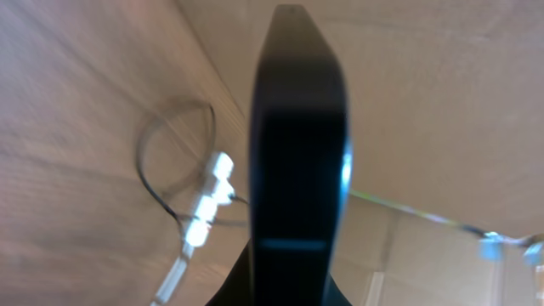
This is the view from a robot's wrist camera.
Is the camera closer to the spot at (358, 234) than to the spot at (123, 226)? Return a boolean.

False

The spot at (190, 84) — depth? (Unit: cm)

49.3 centimetres

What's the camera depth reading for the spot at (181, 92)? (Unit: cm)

47.7 centimetres

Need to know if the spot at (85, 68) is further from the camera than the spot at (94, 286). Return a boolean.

False

